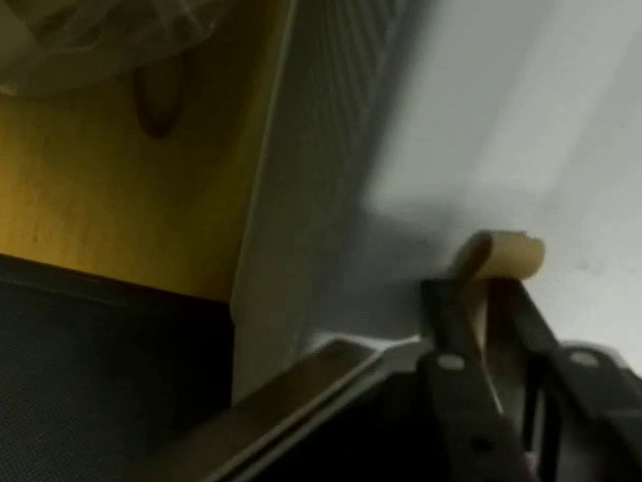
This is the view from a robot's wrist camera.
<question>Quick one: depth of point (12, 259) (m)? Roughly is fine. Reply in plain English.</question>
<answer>Relative to the camera, point (12, 259) sits at a depth of 0.39 m.</answer>
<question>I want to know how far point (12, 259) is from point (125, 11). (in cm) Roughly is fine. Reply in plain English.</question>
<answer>The actual distance between point (12, 259) and point (125, 11) is close to 26 cm.</answer>
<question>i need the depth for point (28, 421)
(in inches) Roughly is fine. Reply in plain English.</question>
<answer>Seen from the camera, point (28, 421) lies at a depth of 14 in.</answer>
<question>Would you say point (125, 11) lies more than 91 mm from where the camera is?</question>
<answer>Yes.</answer>
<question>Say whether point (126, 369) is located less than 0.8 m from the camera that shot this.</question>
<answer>Yes.</answer>
